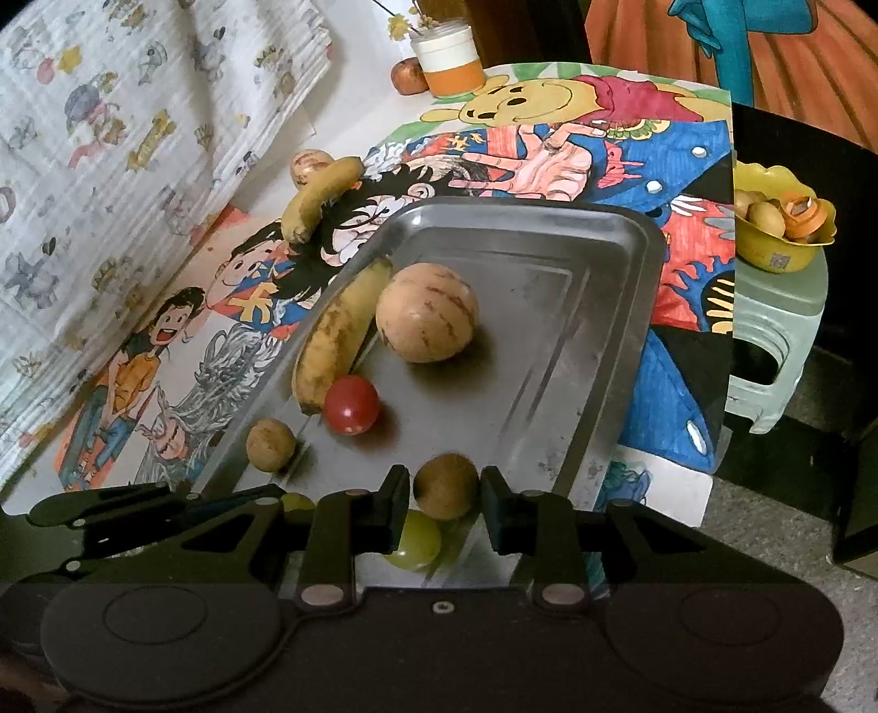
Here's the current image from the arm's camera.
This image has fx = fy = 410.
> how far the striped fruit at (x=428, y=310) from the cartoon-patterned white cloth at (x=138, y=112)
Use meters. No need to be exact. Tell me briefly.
Estimated: 0.39 metres.
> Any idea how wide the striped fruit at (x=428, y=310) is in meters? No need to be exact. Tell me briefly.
0.05 metres, roughly.
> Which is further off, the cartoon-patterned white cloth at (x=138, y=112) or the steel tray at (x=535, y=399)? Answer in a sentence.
It's the cartoon-patterned white cloth.
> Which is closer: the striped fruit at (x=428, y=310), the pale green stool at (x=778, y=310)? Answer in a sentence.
I'd say the striped fruit.
